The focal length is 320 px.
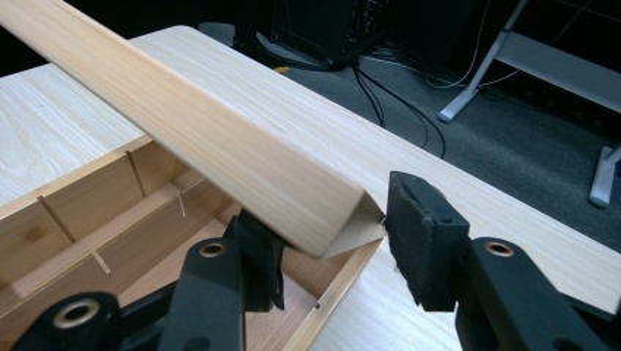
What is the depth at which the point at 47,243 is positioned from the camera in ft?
0.841

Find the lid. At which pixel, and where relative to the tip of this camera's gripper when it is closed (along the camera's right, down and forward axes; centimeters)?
[198,132], offset (-3.5, -1.7, -3.7)

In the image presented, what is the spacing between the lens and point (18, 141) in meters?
0.354

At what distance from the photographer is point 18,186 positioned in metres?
0.317

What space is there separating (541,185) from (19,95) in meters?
1.852

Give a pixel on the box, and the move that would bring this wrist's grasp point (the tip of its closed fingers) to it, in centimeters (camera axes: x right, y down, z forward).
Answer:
[110, 242], offset (-14.8, 4.0, 10.8)

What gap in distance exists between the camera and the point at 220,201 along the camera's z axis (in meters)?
0.310

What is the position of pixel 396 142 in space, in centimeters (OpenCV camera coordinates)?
(12.7, -4.8, 47.1)

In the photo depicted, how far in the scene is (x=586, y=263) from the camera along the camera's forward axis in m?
0.373

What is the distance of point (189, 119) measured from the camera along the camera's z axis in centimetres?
7.7

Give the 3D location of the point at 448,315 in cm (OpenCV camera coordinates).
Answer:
(13.2, 13.4, 30.2)

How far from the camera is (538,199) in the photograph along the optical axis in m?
1.436

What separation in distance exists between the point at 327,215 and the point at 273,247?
0.017 metres

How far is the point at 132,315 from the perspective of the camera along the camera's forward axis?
61mm

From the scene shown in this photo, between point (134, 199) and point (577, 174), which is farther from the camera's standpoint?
point (577, 174)

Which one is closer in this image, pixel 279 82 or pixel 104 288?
pixel 104 288

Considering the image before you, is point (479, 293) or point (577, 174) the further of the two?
point (577, 174)

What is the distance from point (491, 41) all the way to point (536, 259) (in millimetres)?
1899

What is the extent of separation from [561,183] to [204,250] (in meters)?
1.932
